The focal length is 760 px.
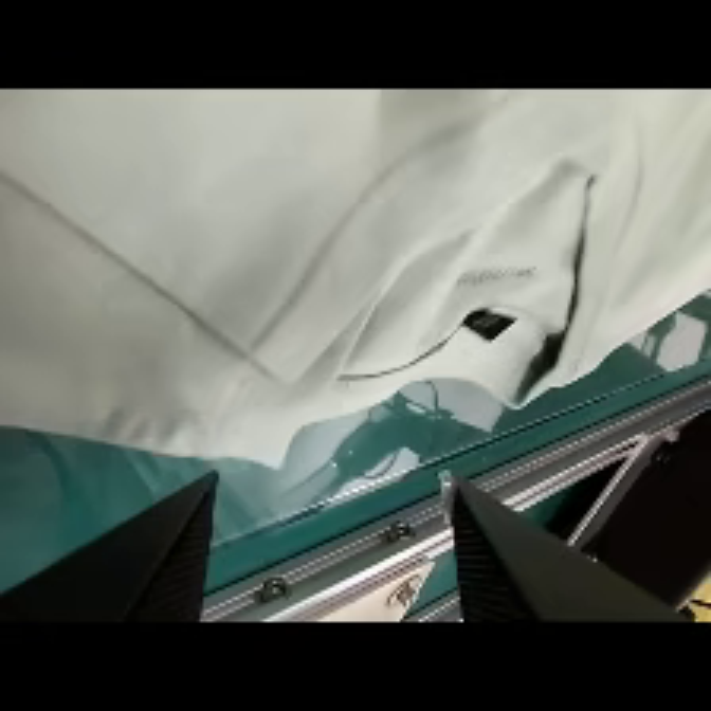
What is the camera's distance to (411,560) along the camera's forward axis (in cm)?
35.6

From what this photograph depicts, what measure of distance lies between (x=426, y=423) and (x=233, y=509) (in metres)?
0.09

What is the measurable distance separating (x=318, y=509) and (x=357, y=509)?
28mm

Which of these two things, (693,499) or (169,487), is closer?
(169,487)

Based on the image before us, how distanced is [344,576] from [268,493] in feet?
0.27

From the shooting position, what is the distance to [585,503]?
1.694 feet

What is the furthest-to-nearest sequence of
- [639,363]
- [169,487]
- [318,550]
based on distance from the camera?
1. [639,363]
2. [318,550]
3. [169,487]

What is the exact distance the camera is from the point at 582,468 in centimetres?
44.5

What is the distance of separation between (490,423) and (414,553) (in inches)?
2.78

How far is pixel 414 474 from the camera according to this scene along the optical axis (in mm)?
341

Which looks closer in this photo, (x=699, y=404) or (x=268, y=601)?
(x=268, y=601)

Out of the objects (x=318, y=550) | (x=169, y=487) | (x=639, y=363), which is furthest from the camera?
(x=639, y=363)

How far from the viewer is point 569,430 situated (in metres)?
0.44

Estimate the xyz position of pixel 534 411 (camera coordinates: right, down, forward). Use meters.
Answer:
(0.104, 0.022, 0.388)

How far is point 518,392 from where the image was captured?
0.36 metres

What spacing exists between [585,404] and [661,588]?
158 millimetres

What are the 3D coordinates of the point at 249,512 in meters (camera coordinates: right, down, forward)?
(-0.029, 0.051, 0.270)

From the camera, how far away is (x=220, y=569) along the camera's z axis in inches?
11.15

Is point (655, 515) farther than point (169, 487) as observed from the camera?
Yes

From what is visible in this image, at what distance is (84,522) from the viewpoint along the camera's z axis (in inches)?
8.52

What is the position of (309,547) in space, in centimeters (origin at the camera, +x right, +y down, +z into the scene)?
(-0.9, 7.5, 32.1)

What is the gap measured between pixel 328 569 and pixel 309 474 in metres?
0.07

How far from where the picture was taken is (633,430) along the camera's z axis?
0.48 meters
